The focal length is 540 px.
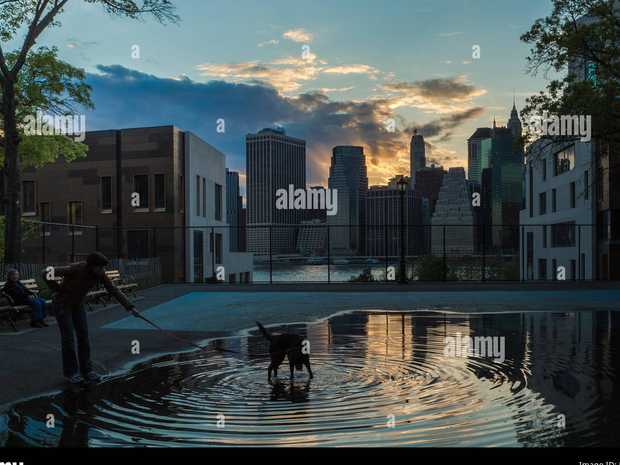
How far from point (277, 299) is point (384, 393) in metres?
13.3

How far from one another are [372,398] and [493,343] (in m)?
4.84

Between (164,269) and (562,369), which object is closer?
(562,369)

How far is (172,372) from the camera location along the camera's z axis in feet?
27.6

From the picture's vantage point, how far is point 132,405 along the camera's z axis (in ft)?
21.7

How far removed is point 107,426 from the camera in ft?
18.9

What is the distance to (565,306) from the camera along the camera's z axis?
688 inches

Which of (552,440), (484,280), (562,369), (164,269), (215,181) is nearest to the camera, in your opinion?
(552,440)

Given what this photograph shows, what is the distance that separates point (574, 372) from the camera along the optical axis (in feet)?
27.1

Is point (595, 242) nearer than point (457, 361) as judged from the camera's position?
No

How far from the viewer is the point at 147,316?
50.7ft

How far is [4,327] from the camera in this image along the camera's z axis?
12.8 m

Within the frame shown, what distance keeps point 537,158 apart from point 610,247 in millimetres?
27613

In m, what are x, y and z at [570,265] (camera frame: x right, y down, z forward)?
(27.77, 3.57, 58.38)

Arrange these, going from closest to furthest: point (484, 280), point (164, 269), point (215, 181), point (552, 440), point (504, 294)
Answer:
1. point (552, 440)
2. point (504, 294)
3. point (484, 280)
4. point (164, 269)
5. point (215, 181)

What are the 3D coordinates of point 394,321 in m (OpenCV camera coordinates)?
(2.20, 2.30, 14.18)

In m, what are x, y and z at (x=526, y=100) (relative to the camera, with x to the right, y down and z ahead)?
(9.51, -5.81, 23.94)

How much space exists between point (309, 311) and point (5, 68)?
1258 centimetres

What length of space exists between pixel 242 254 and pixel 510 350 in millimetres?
40730

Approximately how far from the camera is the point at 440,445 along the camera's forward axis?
504 centimetres

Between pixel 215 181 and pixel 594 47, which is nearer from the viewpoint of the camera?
pixel 594 47

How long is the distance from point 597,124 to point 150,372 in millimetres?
19177

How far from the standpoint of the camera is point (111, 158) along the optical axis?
3748cm
